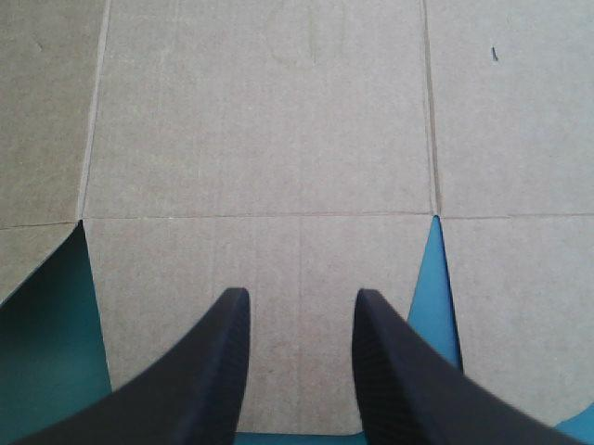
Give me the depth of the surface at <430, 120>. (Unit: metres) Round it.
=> 0.24 metres.
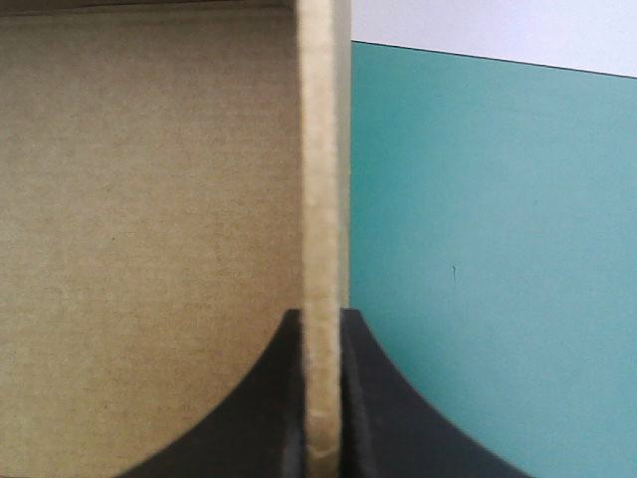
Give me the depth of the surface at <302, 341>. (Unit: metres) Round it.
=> 0.10 metres.
